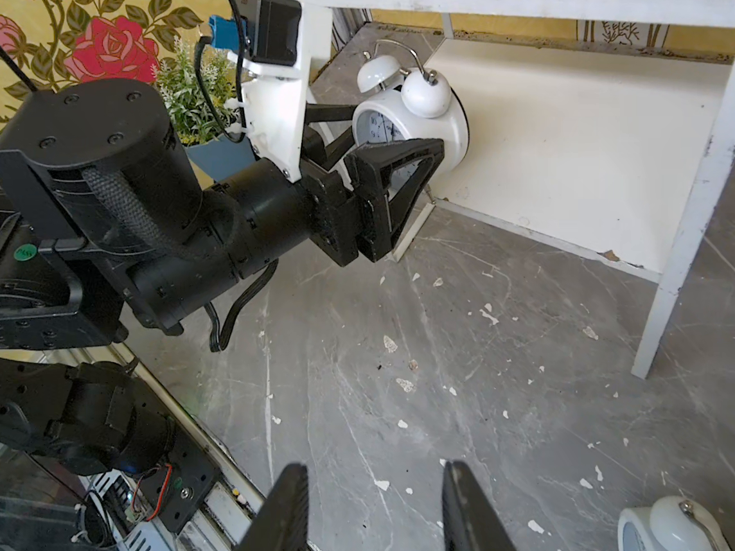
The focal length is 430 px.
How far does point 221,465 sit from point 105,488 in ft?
0.49

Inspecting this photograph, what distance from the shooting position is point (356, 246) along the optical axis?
0.28m

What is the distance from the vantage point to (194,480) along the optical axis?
18.97 inches

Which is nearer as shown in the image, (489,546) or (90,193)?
(489,546)

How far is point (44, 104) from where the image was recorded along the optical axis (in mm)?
177

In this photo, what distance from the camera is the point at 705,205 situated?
0.21 m

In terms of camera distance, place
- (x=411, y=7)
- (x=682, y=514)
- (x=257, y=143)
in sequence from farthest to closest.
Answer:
(x=682, y=514) > (x=257, y=143) > (x=411, y=7)

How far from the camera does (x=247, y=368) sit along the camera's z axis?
0.55 meters

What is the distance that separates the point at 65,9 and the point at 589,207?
0.70 metres

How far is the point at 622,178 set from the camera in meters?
0.33

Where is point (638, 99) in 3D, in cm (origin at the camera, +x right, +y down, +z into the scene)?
(22.8, -14.0, 35.7)

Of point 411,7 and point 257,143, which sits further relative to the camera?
point 257,143

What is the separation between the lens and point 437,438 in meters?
0.44

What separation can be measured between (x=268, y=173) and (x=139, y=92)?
0.256 ft

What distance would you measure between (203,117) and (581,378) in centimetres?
56.2

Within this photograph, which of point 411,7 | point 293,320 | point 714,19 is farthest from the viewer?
point 293,320

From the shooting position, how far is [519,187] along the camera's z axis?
351mm

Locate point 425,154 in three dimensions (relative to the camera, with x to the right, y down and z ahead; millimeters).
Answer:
(38, -74, 277)

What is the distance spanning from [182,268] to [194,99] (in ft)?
1.51

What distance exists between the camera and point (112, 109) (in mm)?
176

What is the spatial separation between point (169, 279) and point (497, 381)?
0.33 m

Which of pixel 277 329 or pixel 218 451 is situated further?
pixel 277 329

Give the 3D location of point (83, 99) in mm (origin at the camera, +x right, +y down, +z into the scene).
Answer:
(-121, -70, 179)
